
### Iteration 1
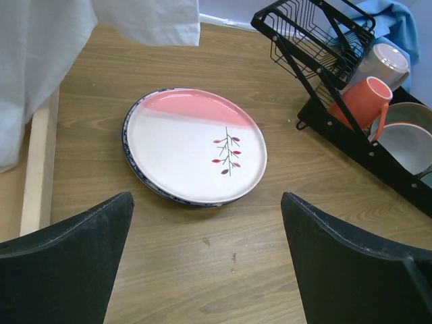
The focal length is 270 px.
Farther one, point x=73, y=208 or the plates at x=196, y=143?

the plates at x=196, y=143

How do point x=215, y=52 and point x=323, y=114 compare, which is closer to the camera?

point x=323, y=114

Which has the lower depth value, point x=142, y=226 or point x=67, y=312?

point x=67, y=312


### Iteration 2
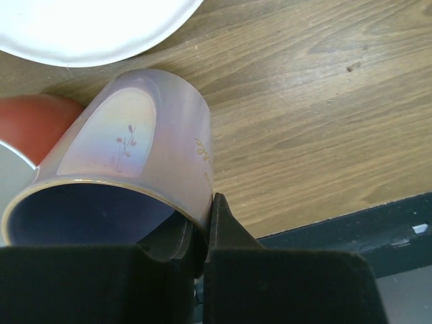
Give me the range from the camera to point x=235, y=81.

~221 mm

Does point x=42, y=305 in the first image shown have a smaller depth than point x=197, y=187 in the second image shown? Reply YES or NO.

YES

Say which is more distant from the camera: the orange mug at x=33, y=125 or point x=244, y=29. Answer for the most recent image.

point x=244, y=29

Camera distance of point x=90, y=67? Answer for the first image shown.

~449 mm

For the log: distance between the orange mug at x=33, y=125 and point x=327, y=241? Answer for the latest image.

~312 mm

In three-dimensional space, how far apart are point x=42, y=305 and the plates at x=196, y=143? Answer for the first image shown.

~324 mm

